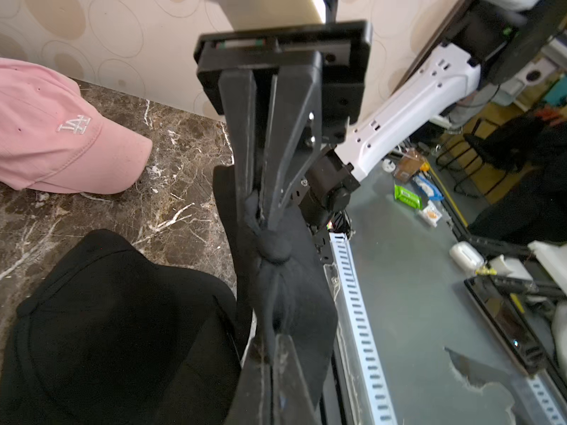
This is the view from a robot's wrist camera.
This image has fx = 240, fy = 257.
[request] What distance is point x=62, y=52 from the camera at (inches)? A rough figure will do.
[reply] 20 inches
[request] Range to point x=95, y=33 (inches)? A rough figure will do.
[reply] 19 inches
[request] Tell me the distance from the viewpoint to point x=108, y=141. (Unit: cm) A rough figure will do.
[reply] 35 centimeters
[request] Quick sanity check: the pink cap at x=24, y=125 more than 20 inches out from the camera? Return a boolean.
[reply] false
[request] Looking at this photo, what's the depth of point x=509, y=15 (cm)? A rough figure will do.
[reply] 30 centimeters
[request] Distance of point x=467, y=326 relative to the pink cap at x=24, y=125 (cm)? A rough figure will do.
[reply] 81 centimeters
